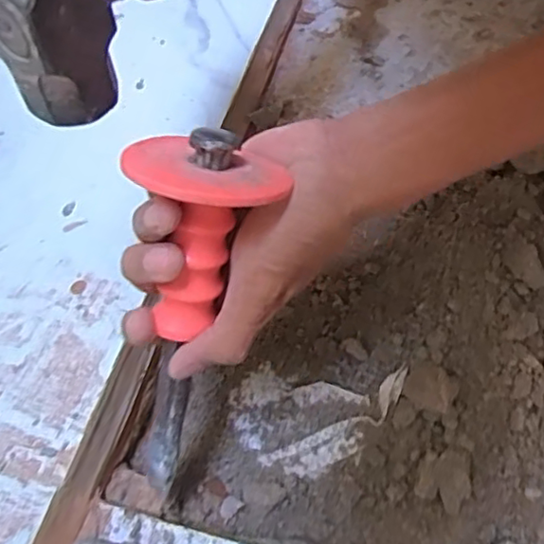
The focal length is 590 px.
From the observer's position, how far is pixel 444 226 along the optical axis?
0.398 m

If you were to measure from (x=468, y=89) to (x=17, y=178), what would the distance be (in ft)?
1.103

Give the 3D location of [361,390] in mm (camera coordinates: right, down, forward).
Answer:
(64, 79, 418)

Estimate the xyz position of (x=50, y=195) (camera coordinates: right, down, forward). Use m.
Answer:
(-0.151, -0.058, 0.450)

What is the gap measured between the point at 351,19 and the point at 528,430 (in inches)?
14.57

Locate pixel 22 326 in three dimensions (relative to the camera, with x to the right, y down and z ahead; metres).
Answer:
(-0.148, 0.029, 0.413)

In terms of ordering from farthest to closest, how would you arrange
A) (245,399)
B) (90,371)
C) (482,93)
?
(245,399), (90,371), (482,93)

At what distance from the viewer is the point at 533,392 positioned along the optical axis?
35.1 cm

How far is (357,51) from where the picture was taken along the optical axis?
0.482m

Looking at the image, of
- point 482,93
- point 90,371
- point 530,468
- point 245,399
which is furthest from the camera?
point 245,399

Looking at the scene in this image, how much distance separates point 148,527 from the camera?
0.378 meters

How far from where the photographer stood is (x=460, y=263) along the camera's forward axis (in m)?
0.393

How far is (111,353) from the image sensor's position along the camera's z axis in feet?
1.282

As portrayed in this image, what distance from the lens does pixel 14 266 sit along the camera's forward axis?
0.433 m

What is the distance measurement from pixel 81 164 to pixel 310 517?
29.0 centimetres

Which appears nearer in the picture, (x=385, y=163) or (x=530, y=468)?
(x=385, y=163)

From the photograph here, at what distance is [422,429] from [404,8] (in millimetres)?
353

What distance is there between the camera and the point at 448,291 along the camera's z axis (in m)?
0.398

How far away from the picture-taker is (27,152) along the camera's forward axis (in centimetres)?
47.7

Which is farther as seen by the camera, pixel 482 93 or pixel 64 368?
pixel 64 368

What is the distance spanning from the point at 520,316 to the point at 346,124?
172 millimetres

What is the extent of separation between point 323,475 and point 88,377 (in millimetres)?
160
